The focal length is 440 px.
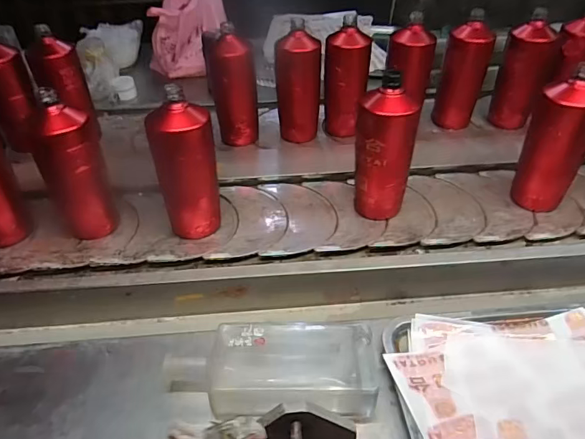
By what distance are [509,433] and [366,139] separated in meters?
0.38

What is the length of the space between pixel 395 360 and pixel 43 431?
380mm

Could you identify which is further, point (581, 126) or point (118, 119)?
point (118, 119)

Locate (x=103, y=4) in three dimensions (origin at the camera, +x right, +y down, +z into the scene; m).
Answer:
(-0.843, -0.959, 1.983)

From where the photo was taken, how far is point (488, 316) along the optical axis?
21.66 inches

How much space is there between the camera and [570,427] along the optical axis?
17.58 inches

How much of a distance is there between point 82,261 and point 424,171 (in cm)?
57.2

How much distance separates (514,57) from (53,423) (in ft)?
3.02

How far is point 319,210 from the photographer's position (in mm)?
708

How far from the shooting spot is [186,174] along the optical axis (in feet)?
1.96

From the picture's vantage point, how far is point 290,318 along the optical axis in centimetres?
61.3

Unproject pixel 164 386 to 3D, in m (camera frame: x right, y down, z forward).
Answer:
(-0.142, 0.185, 0.488)

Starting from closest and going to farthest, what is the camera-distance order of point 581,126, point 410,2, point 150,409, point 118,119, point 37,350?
point 150,409
point 37,350
point 581,126
point 118,119
point 410,2

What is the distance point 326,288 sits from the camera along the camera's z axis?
60.1 centimetres

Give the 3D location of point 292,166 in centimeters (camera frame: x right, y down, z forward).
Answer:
(0.0, -9.4, 78.9)

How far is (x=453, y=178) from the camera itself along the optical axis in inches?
30.14

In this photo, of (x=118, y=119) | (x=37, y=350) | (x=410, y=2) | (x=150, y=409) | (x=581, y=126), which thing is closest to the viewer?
(x=150, y=409)

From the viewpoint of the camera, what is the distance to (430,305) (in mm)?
634

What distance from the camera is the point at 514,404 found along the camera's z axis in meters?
0.47

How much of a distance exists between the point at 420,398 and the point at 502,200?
0.40 metres

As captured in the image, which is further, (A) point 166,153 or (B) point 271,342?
(A) point 166,153

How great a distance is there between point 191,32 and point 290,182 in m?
0.61

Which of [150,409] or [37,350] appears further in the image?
[37,350]
